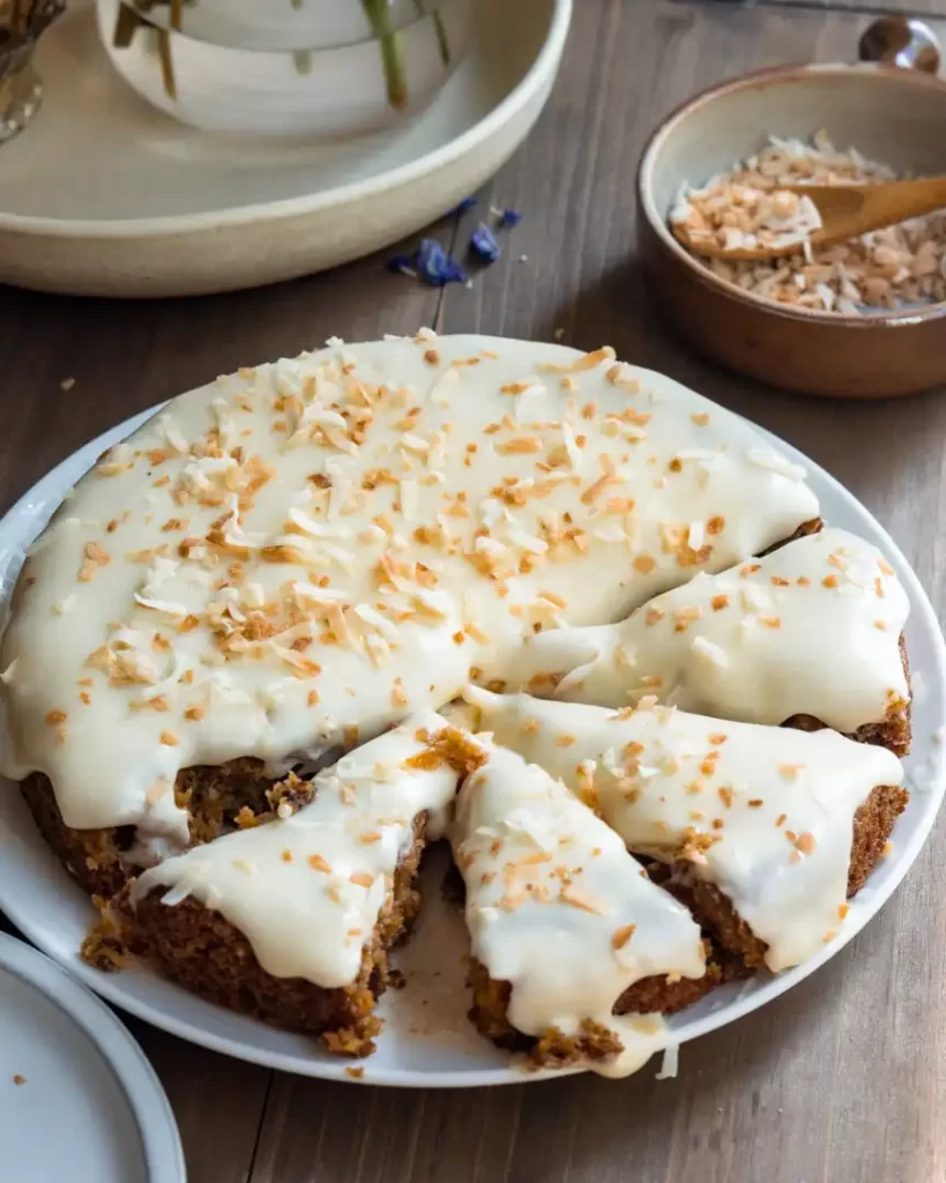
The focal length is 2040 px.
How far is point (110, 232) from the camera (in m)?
0.64
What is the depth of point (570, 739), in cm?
52.2
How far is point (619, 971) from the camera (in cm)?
47.7
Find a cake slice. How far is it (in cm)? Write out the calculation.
Location: (725, 808)
Edge pixels: (466, 694), (866, 872)
Span in the image = √((866 − 466)² + (872 − 694)²) = 438 px
Actual span ≈ 10.8 cm
Distance = focal length × actual span / span in the image = 2040 × 10.8 / 438 = 50.3 cm
